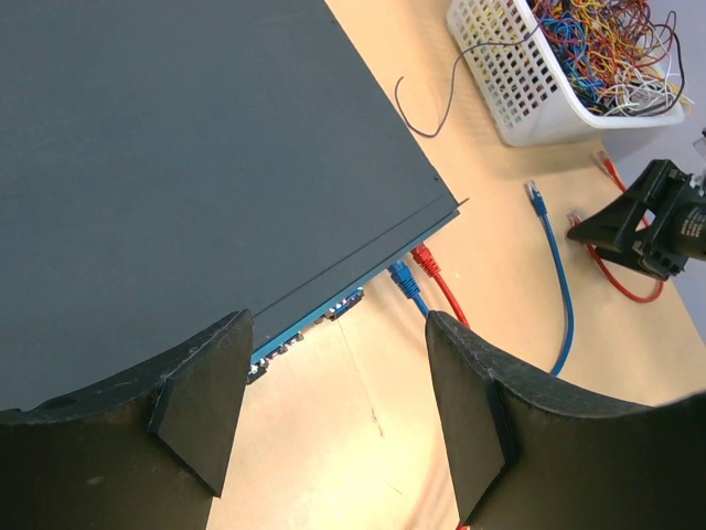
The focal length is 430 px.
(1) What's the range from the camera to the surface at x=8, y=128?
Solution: 197 mm
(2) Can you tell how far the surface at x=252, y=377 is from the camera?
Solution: 256 mm
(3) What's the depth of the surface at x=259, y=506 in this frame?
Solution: 242 mm
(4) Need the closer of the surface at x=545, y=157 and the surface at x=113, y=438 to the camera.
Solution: the surface at x=113, y=438
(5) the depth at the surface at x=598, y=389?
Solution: 456 mm
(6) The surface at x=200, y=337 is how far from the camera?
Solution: 117 mm
